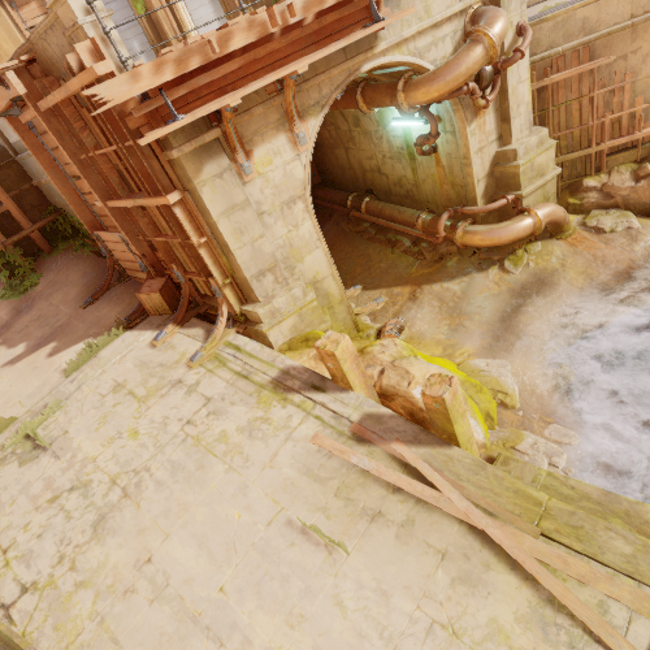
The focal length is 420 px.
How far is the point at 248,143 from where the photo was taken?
280 inches

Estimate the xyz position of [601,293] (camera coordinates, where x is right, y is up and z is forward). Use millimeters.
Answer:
(6080, 686, 9107)

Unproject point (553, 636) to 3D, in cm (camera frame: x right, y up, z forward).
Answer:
(228, -312, 406)

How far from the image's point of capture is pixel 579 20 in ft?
29.1

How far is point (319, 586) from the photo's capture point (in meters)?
4.79

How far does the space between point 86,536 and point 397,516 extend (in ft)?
14.5

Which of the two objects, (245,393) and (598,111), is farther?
(598,111)

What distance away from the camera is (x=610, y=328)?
8.62 meters

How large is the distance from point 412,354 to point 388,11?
6008 millimetres

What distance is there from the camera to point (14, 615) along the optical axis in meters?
5.30

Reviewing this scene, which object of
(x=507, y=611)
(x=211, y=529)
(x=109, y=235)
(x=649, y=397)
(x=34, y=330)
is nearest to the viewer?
(x=507, y=611)

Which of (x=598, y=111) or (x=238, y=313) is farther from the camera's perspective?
(x=598, y=111)

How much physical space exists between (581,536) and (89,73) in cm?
850

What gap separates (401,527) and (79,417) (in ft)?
19.9

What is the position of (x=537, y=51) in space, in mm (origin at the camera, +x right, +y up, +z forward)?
(4692, 6017, 9270)

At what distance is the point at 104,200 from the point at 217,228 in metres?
3.04

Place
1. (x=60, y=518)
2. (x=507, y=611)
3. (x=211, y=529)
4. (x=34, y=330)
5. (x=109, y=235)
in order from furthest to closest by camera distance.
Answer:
(x=34, y=330), (x=109, y=235), (x=60, y=518), (x=211, y=529), (x=507, y=611)

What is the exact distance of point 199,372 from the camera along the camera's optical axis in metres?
7.76

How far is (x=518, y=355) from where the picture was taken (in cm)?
850

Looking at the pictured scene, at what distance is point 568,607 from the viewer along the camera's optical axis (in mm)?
4139

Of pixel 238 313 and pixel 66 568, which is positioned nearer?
pixel 66 568

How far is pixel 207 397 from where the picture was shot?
728 centimetres

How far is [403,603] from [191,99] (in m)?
7.24
